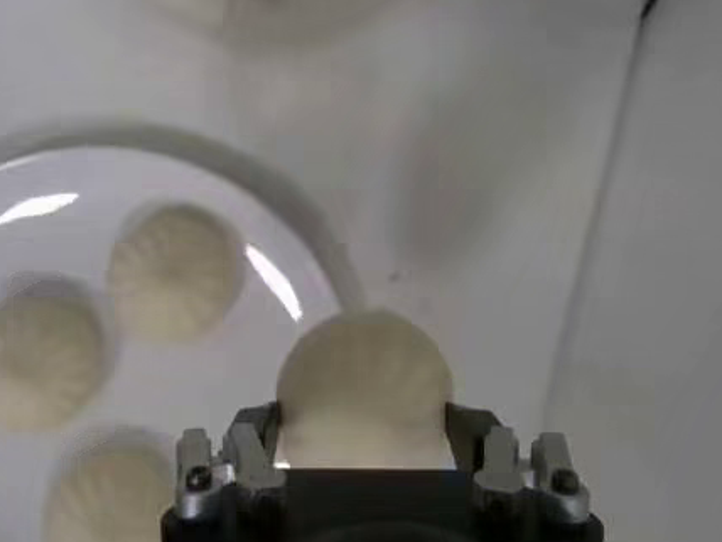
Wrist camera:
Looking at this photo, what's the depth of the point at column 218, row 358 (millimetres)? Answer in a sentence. The point at column 218, row 358 appears at a camera distance of 408 millimetres.
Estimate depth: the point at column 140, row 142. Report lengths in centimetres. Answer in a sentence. The range from the camera to the point at column 140, row 142 is 39.0 centimetres.
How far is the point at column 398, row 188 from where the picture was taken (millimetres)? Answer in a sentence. From the lens, the point at column 398, row 188 is about 449 millimetres away.
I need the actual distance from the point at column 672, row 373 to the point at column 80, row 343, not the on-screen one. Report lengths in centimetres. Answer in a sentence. The distance of the point at column 672, row 373 from the point at column 80, row 343 is about 40.0 centimetres.
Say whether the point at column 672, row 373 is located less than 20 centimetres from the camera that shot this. no
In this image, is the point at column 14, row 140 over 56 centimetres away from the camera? no
